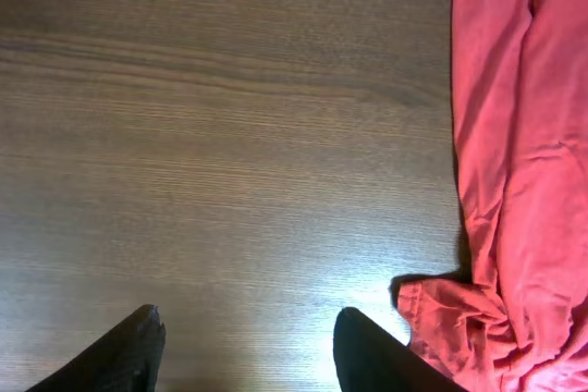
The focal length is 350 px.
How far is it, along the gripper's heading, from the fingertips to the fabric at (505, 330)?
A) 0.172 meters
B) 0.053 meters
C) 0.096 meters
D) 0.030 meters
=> A
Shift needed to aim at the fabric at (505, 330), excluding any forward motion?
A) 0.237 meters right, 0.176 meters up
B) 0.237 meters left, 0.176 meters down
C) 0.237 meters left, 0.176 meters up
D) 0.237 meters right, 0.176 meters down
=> D
